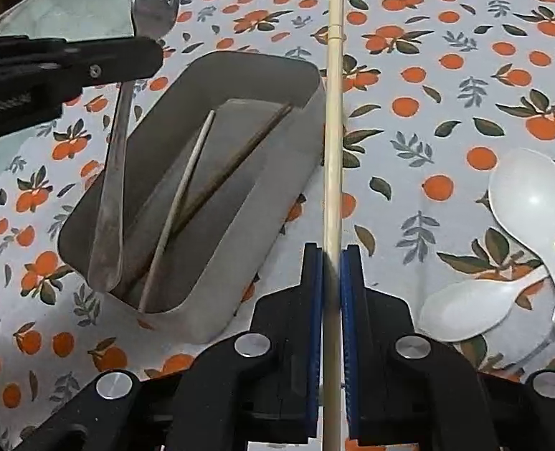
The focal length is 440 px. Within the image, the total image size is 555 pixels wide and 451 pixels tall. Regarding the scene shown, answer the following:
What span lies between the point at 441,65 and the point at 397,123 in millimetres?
79

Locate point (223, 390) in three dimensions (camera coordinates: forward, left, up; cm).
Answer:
(7.4, 1.0, -2.9)

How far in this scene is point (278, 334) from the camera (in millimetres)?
91

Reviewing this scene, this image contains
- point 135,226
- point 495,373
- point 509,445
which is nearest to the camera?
point 509,445

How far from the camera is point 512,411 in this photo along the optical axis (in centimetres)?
6.9

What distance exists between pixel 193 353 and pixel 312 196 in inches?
5.32

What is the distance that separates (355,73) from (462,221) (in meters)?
0.17

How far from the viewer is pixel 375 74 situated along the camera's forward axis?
0.36 meters

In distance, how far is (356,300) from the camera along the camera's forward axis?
9.9cm

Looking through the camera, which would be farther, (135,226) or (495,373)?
(135,226)

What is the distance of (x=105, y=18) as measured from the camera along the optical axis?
586 mm

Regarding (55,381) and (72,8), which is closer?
(55,381)

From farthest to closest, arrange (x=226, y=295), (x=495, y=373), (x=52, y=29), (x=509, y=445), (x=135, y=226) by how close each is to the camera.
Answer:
(x=52, y=29) > (x=135, y=226) > (x=226, y=295) > (x=495, y=373) > (x=509, y=445)

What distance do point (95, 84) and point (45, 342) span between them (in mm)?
228

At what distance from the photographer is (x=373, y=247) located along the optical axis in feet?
0.91

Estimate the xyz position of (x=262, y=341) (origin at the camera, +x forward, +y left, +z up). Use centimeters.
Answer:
(8.6, 0.3, -2.3)

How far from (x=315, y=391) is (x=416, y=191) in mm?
234

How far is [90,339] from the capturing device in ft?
0.97

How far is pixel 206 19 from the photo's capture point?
483 mm

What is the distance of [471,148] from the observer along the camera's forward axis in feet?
0.96

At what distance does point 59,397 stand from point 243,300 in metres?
0.16

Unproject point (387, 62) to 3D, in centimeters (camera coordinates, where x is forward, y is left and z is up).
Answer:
(36.3, -9.7, 14.4)
